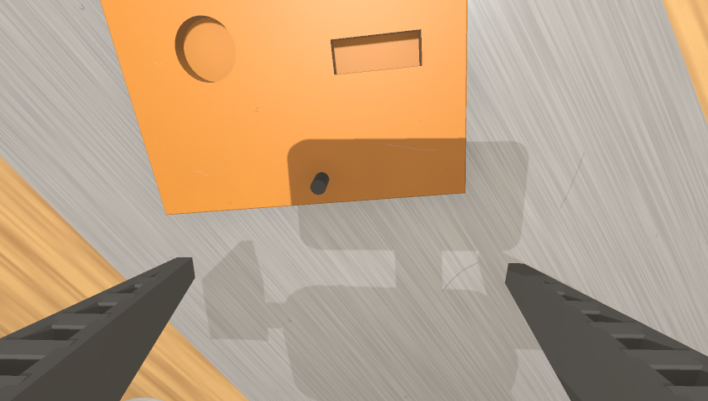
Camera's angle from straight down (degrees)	21
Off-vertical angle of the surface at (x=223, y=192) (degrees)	90
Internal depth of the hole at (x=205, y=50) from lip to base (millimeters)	6
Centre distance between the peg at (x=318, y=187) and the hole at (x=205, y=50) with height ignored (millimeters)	58
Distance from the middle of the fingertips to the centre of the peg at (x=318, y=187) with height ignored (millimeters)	20
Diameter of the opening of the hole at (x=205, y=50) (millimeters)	21
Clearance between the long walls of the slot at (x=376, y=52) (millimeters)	11
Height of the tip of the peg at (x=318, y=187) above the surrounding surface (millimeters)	10
